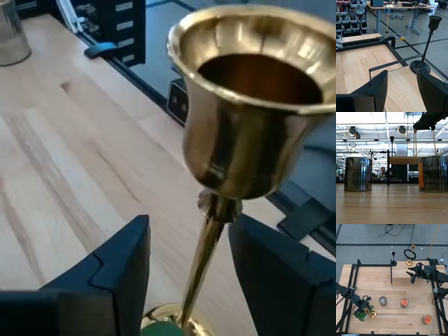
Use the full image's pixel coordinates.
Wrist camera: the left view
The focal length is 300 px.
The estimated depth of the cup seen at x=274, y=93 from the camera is 7.7 cm.
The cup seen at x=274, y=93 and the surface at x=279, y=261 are 4.1 cm apart.
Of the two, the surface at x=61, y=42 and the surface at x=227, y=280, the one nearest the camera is the surface at x=227, y=280.
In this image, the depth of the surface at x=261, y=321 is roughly 8.2 cm.
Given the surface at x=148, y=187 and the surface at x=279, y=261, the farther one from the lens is the surface at x=148, y=187.
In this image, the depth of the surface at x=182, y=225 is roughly 30.3 cm.
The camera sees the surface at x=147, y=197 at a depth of 32.4 cm.
